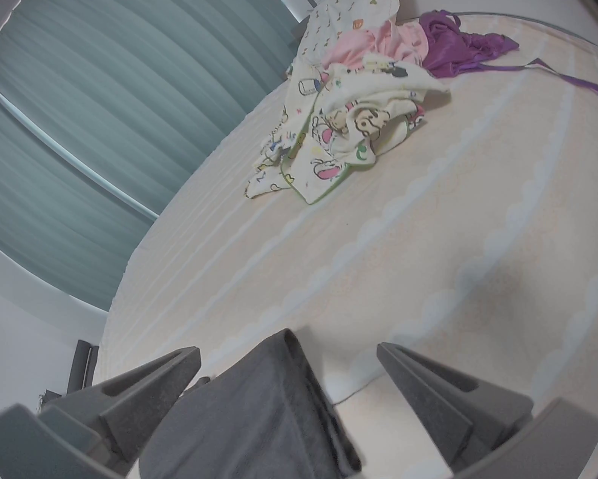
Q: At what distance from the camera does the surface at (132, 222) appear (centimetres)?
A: 128.3 centimetres
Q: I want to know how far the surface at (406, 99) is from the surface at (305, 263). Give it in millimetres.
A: 197 millimetres
